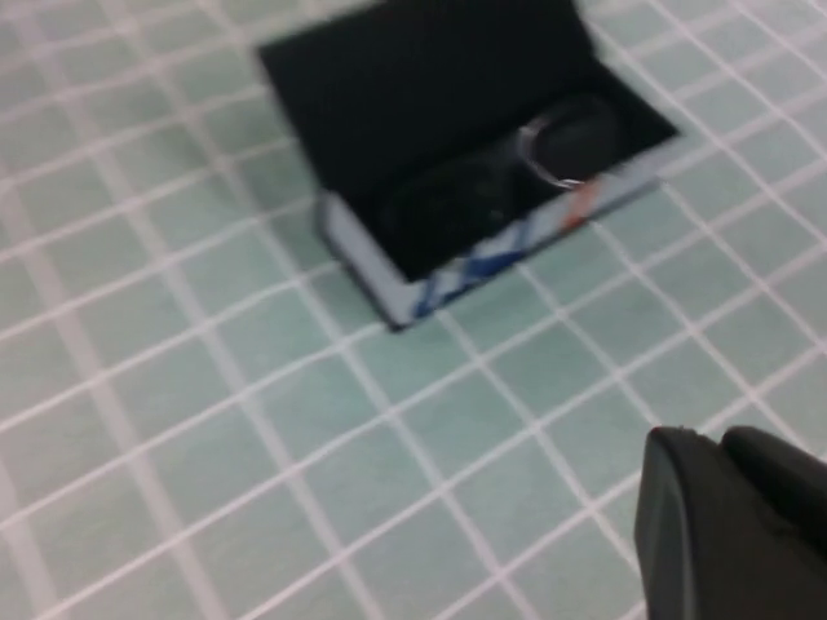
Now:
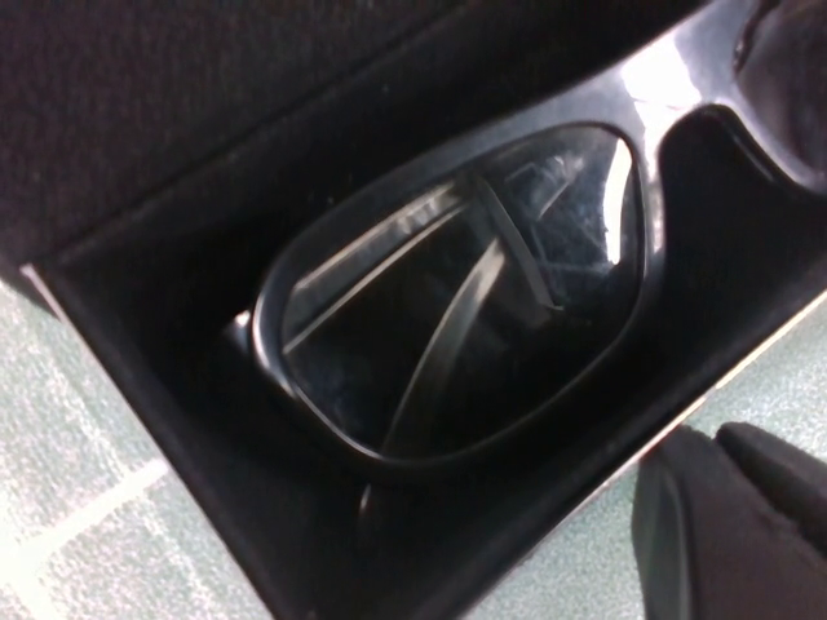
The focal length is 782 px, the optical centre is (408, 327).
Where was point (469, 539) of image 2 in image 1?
[439, 235]
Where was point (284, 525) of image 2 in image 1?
[388, 226]
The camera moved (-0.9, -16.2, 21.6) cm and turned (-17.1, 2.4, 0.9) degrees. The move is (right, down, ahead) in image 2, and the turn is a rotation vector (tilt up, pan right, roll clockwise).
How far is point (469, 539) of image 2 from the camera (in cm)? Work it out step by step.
Same point in image 1: (439, 235)
Lens distortion: small
Corrected for the turn = (439, 235) rotated by (17.1, -2.4, -0.9) degrees = (404, -18)
Shift in y = -18 − 539 = -557 px
Pixels from centre = -18 − 327 = -345 px
Depth = (focal length × move down − pixels from centre × move ahead) / shift = (782 × (-16.2) − (-345) × 21.6) / (-557) = (-12668.4 − (-7452)) / (-557) = -5216.4 / (-557) = 9.4 cm
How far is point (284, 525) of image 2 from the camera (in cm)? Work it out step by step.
Same point in image 1: (388, 226)
Lens distortion: small
Corrected for the turn = (388, 226) rotated by (17.1, -2.4, -0.9) degrees = (348, -29)
Shift in y = -29 − 525 = -554 px
Pixels from centre = -29 − 327 = -356 px
Depth = (focal length × move down − pixels from centre × move ahead) / shift = (782 × (-16.2) − (-356) × 21.6) / (-554) = (-12668.4 − (-7689.6)) / (-554) = -4978.8 / (-554) = 9.0 cm
